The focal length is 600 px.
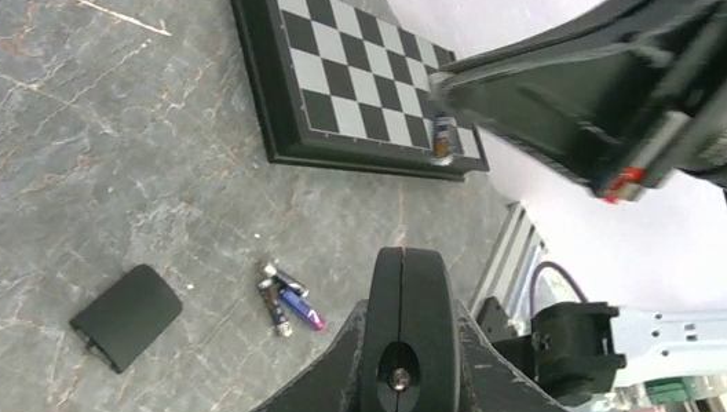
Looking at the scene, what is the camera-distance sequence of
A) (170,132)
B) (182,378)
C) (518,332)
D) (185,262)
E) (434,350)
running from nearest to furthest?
1. (434,350)
2. (182,378)
3. (185,262)
4. (170,132)
5. (518,332)

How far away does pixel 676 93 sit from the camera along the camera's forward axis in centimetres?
23.7

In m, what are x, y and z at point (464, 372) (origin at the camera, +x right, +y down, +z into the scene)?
(0.016, 0.026, 0.092)

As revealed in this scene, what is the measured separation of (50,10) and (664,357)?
516 mm

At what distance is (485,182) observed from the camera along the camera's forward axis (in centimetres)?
77.9

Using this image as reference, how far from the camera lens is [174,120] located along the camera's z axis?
42.7 cm

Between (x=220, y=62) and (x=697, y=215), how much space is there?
0.614 m

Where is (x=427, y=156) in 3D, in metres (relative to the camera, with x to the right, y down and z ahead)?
(0.066, -0.050, 0.604)

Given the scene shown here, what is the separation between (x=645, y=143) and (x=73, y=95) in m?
0.323

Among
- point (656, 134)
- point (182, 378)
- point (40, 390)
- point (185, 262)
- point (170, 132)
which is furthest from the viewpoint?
point (170, 132)

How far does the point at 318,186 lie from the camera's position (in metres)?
0.519

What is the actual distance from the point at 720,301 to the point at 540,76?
2.297 ft

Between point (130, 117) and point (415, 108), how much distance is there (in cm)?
30.0

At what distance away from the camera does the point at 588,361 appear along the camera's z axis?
48.8 centimetres

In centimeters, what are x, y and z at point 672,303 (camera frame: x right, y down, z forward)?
(44.3, 13.9, 80.7)

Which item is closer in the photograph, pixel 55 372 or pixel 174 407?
pixel 55 372

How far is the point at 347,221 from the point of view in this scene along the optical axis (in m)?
0.532

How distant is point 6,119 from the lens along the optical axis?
342mm

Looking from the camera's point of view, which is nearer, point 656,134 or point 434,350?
point 434,350

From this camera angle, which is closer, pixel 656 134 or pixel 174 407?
pixel 656 134

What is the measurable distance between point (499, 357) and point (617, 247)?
782 millimetres

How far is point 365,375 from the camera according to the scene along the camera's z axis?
0.297 feet

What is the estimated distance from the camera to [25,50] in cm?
36.4
